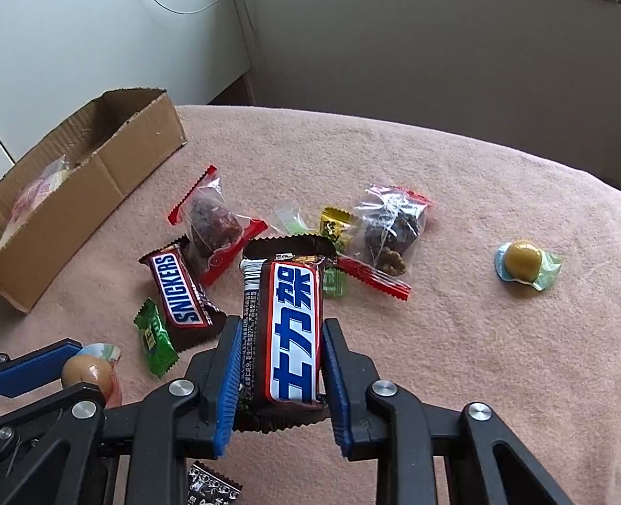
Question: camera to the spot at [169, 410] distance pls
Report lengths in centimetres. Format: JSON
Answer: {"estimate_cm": 6.6}

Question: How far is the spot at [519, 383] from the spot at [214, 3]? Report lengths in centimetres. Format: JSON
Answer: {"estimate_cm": 81.9}

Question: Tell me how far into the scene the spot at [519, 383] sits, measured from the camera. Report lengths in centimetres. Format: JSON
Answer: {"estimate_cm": 14.3}

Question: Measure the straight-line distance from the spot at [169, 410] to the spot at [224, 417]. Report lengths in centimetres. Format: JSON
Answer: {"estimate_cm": 1.4}

